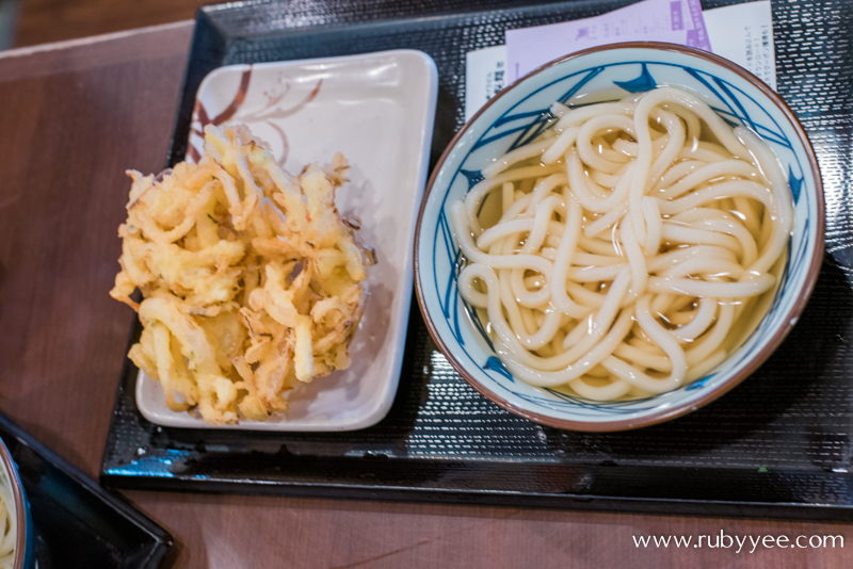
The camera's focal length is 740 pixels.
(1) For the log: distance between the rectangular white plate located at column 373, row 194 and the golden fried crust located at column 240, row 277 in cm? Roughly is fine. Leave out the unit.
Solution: 9
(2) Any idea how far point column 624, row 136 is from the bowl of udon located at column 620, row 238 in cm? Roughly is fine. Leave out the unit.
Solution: 5
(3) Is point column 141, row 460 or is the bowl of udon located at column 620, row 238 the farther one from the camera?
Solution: point column 141, row 460
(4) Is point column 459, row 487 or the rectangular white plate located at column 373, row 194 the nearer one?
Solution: point column 459, row 487
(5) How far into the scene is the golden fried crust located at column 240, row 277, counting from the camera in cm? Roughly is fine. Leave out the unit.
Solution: 35
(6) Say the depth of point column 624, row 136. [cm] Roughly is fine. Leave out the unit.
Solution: 32
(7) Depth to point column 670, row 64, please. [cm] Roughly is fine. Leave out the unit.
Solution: 30
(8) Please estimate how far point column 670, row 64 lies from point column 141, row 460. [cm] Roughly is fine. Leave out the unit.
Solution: 31
